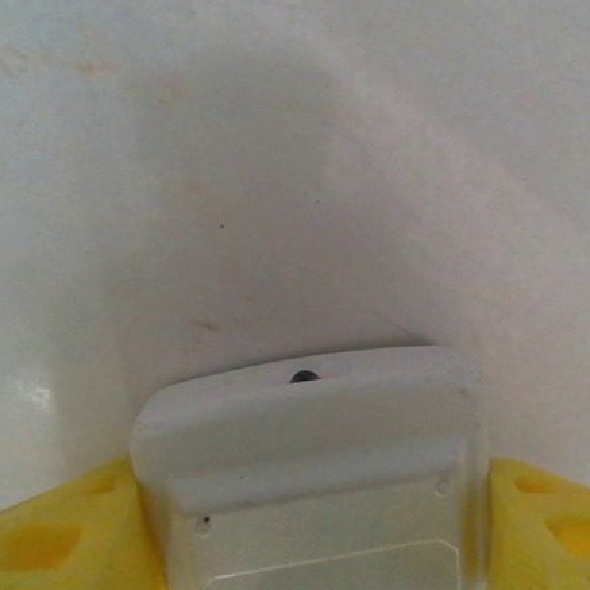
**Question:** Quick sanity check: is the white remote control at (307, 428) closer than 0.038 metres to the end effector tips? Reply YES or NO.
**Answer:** YES

